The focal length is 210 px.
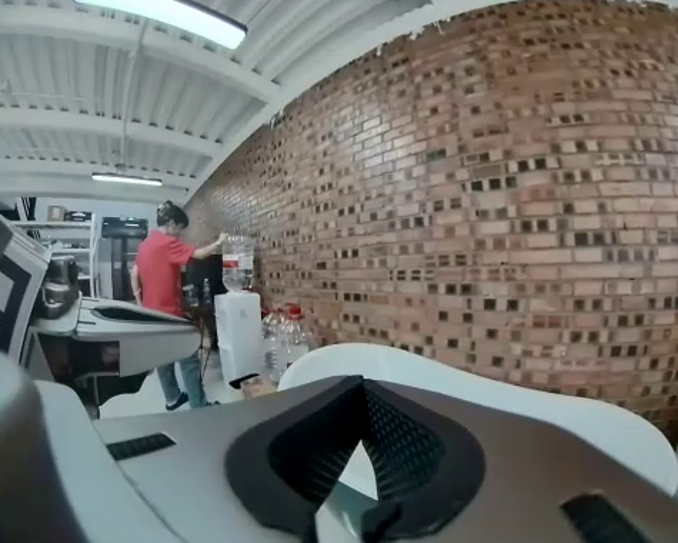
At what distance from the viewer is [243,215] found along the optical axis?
7.043 feet

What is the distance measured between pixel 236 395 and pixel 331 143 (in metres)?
1.90

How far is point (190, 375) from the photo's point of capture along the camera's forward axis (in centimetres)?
137.2

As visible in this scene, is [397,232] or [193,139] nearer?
[397,232]

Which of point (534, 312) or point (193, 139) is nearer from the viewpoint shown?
point (534, 312)

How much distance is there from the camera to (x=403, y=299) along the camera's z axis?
101.5 centimetres

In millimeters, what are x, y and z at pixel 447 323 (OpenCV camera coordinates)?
(475, 234, 872)

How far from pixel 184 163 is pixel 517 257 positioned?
5.00 meters

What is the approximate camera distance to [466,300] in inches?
32.17

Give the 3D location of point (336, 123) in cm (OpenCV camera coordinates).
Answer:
(-3.6, -97.6, 127.2)

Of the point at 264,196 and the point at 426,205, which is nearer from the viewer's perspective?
the point at 426,205

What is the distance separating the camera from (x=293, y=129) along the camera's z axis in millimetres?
1579

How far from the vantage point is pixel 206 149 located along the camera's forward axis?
2.81 meters

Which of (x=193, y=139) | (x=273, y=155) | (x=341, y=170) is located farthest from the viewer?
(x=193, y=139)

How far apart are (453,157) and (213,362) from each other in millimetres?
2886

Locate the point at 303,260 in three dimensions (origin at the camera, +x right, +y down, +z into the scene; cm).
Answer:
(-24.9, -7.4, 150.2)

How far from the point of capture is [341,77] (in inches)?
48.47

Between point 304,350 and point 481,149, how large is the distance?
1.33 meters

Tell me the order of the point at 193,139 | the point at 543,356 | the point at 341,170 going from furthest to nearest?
the point at 193,139 > the point at 341,170 > the point at 543,356

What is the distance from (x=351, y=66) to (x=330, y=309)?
1.68 metres

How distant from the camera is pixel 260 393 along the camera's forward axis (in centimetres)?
121.7

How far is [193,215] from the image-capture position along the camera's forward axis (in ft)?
12.21

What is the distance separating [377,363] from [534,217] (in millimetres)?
910
